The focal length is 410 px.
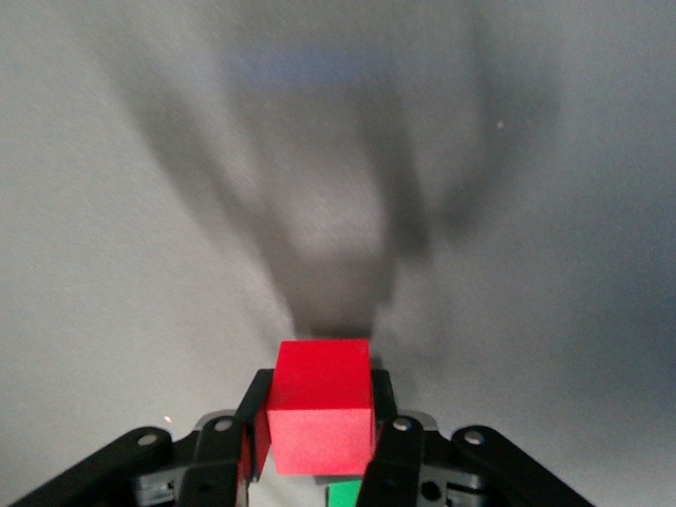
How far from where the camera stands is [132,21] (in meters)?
0.12

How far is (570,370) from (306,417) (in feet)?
0.48

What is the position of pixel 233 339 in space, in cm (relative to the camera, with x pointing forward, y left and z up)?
(18.7, 4.9, -3.9)

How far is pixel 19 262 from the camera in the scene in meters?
0.17

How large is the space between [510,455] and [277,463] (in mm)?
77

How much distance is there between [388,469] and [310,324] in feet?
0.32

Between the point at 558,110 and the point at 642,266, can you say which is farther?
the point at 642,266

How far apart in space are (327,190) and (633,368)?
0.18m

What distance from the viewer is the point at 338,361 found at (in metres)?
0.15

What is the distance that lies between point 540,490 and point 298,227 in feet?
0.37

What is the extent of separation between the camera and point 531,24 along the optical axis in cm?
12.8

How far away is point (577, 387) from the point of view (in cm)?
20.9

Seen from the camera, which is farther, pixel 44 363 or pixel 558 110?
pixel 44 363

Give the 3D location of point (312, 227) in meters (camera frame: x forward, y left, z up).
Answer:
(0.161, 0.011, 0.011)

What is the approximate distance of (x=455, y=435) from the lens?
110mm

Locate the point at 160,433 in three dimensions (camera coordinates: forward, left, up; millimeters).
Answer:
(114, 51, -50)

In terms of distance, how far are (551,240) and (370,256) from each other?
0.07m

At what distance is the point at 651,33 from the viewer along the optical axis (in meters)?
0.13

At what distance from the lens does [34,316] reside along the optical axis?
178 mm

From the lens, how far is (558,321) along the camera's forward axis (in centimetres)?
18.7
